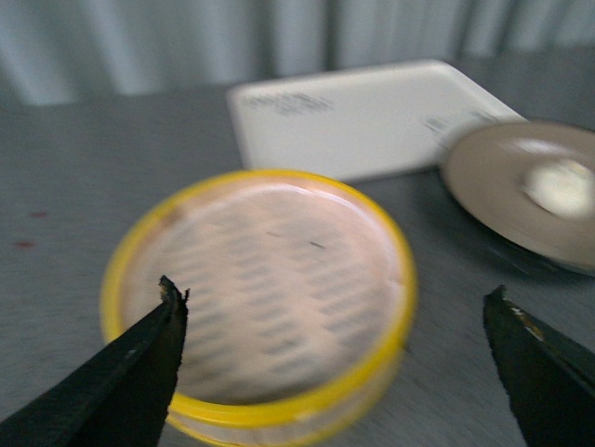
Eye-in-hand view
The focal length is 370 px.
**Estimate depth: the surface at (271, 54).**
62.5 cm

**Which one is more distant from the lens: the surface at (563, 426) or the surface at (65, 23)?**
The surface at (65, 23)

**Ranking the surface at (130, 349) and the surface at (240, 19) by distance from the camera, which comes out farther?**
The surface at (240, 19)

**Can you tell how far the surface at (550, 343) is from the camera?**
7.8 cm

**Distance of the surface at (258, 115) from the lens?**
60.4 cm

